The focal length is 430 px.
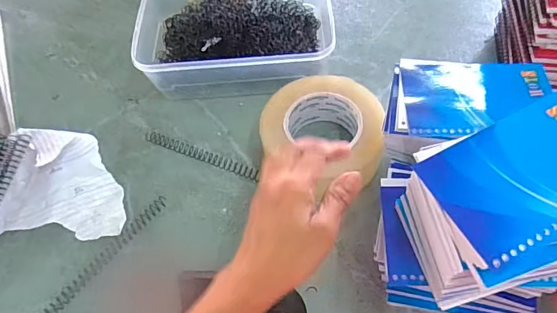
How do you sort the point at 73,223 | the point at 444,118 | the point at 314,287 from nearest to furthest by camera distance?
the point at 444,118, the point at 314,287, the point at 73,223

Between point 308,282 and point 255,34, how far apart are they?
29.7 cm

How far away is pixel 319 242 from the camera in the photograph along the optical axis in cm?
29.8

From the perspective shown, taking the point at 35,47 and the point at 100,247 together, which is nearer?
the point at 100,247

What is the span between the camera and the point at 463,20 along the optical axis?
58.3 centimetres

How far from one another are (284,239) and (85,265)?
24.5cm

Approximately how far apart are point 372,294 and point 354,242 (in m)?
0.051

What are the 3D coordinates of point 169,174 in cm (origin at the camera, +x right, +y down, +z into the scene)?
(-11.9, 1.9, 49.0)

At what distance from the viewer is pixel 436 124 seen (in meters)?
0.360

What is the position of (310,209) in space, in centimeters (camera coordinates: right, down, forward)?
(2.3, 3.7, 30.6)

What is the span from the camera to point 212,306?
28.4 cm

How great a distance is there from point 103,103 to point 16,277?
21.8 cm

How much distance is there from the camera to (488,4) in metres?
0.594

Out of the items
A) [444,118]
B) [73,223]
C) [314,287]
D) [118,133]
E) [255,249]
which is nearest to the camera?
[255,249]

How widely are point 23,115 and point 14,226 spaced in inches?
6.09

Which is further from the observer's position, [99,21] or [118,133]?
[99,21]

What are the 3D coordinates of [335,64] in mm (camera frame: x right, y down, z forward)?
(75, -120, 556)

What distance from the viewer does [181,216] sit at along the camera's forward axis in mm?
458

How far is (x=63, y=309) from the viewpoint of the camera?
422 millimetres

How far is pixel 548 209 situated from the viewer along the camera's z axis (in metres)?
0.256

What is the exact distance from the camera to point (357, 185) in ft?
1.075

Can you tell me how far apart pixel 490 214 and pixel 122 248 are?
34.6cm

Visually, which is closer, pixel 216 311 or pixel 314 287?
pixel 216 311
